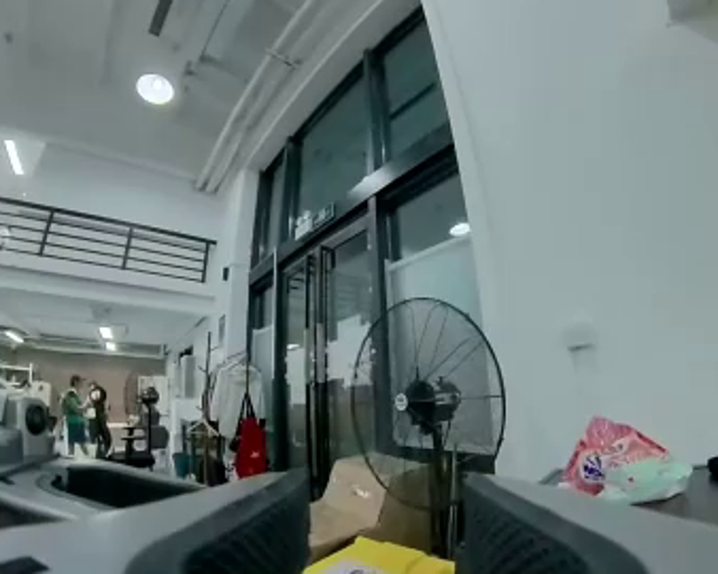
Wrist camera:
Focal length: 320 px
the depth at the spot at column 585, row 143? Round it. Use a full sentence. In this image, the depth of the spot at column 585, row 143 is roughly 42 inches.
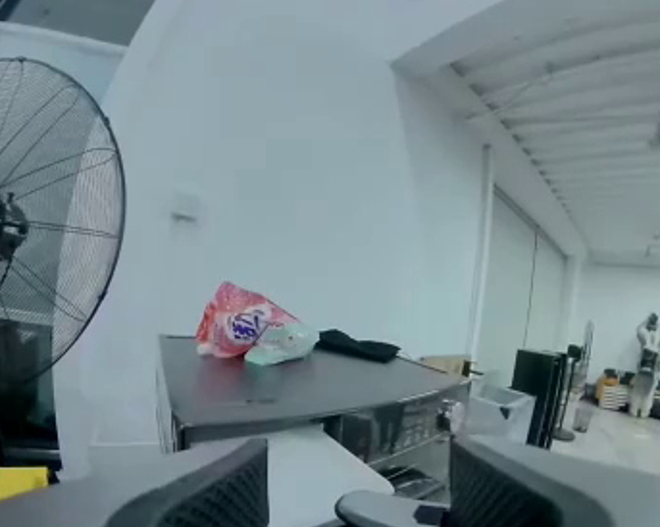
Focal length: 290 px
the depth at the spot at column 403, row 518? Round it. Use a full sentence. In this image, the depth of the spot at column 403, row 518 is roughly 6 inches.
